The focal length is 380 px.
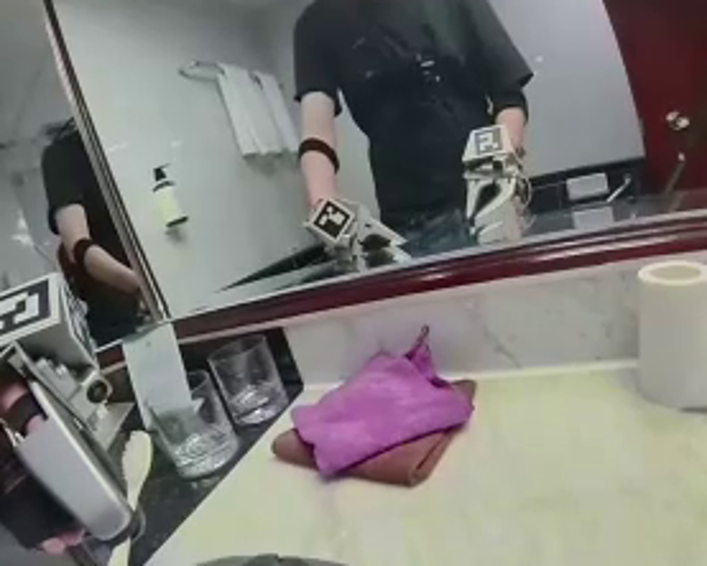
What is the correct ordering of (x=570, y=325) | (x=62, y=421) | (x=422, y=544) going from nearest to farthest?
(x=62, y=421) < (x=422, y=544) < (x=570, y=325)

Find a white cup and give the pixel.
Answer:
(690, 340)

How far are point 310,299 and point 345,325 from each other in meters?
0.05

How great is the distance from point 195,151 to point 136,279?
0.51m

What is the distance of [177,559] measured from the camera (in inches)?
8.99

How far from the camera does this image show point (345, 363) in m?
0.47

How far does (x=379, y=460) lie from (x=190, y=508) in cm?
18.5

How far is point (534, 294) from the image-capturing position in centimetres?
36.6

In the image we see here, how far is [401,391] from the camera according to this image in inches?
14.70

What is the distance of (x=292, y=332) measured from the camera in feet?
1.58

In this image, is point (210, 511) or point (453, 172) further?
point (453, 172)

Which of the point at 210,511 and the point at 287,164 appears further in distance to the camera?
the point at 287,164

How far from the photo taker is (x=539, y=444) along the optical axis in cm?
27.8

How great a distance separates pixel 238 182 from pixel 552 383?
4.097 feet

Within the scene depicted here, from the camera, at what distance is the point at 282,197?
5.255 feet

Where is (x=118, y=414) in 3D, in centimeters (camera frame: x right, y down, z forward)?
(-35.6, 19.2, 49.1)

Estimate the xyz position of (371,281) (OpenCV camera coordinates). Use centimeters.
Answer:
(2.0, -0.2, 42.7)

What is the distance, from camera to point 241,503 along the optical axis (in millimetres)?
289
